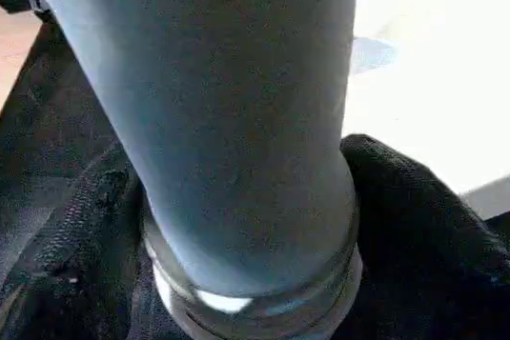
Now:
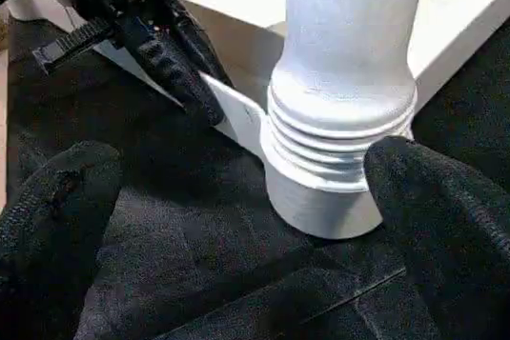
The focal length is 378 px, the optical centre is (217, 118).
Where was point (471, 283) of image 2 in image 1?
on the gripper
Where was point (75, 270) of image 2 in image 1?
on the gripper
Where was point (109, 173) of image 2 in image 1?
on the gripper
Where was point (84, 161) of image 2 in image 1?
on the gripper
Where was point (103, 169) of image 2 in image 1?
on the gripper
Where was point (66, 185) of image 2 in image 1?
on the gripper
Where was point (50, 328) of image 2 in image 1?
on the gripper
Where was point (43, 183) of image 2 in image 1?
on the gripper
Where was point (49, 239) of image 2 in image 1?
on the gripper
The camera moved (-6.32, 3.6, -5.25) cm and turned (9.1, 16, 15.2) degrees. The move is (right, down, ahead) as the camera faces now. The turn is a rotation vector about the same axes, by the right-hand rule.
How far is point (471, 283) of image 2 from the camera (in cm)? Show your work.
In image 1: it moves with the camera, so can't triangulate
Estimated depth ≈ 6.3 cm
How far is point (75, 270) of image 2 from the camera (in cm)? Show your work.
In image 1: it moves with the camera, so can't triangulate
Estimated depth ≈ 7.6 cm
